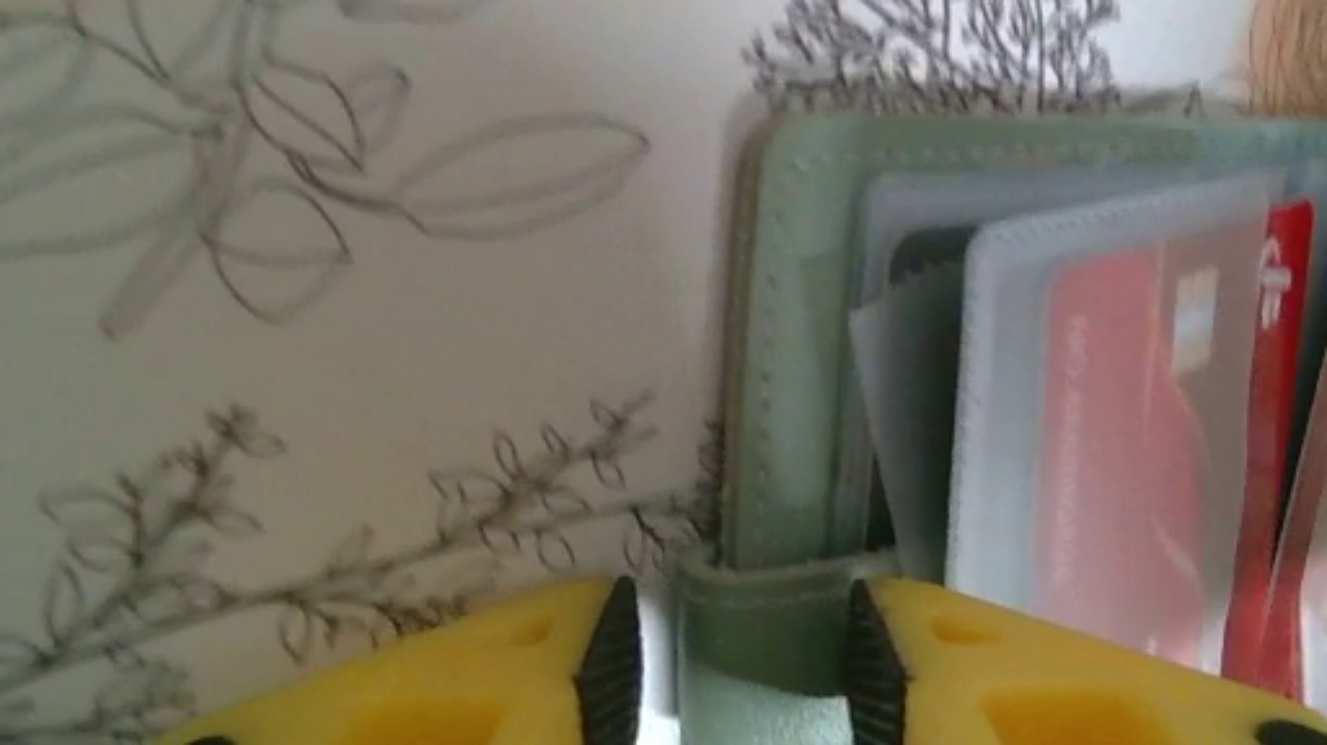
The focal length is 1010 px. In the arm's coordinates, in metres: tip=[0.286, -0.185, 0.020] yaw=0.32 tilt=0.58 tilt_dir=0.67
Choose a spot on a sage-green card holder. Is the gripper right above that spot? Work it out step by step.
Sage-green card holder: pixel (759, 614)
Going straight down, the gripper lands at: (744, 623)
Error right in the picture ~ 0.001 m
Error up in the picture ~ 0.001 m
Picture right, in the arm's axes = (cos(yaw), sin(yaw)) = (cos(0.32), sin(0.32)) = (0.949, 0.315)
Picture up, in the arm's axes = (-sin(yaw), cos(yaw)) = (-0.315, 0.949)
Move = error right * picture right + error up * picture up = 0.001 * (0.949, 0.315) + 0.001 * (-0.315, 0.949) = (0.001, 0.001) m
New position = tip + move = (0.286, -0.185) + (0.001, 0.001) = (0.287, -0.184) m
Distance to move = sqrt(0.001**2 + 0.001**2) = 0.001 m
Lined up (within 0.02 m)? 0.001 < 0.02, so yes
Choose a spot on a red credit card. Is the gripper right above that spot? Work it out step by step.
Red credit card: pixel (1281, 291)
Going straight down, the gripper lands at: (744, 623)
Error right in the picture ~ 0.070 m
Error up in the picture ~ 0.022 m
Picture right, in the arm's axes = (cos(yaw), sin(yaw)) = (cos(0.32), sin(0.32)) = (0.949, 0.315)
Picture up, in the arm's axes = (-sin(yaw), cos(yaw)) = (-0.315, 0.949)
Move = error right * picture right + error up * picture up = 0.070 * (0.949, 0.315) + 0.022 * (-0.315, 0.949) = (0.060, 0.043) m
New position = tip + move = (0.286, -0.185) + (0.060, 0.043) = (0.346, -0.142) m
Distance to move = sqrt(0.060**2 + 0.043**2) = 0.074 m
Lined up (within 0.02 m)? 0.074 >= 0.02, so no
